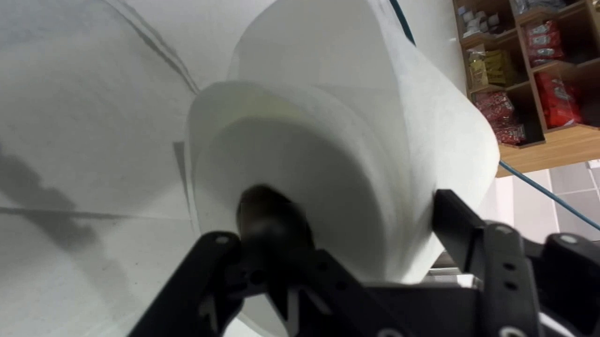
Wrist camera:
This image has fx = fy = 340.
depth of the spot at (198, 316)
Answer in inches.
Answer: 3.3 inches
depth of the spot at (56, 109)
Answer in inches.
Answer: 5.5 inches
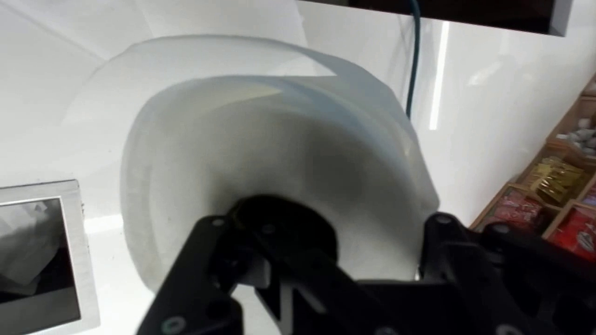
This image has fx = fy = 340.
depth of the spot at (357, 142)
Answer in inches.
Answer: 5.0 inches
depth of the spot at (93, 167)
Answer in inches.
Answer: 14.6 inches
